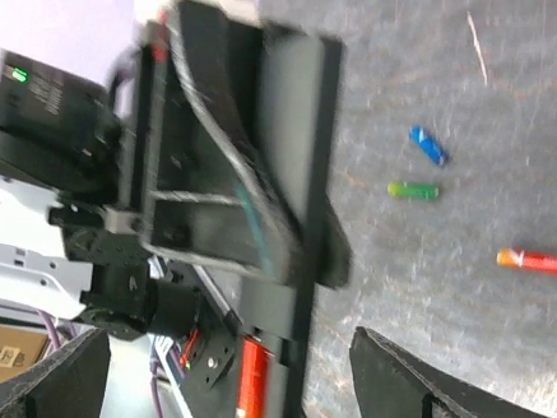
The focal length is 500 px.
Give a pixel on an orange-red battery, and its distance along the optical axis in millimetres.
x=250, y=396, 176 millimeters
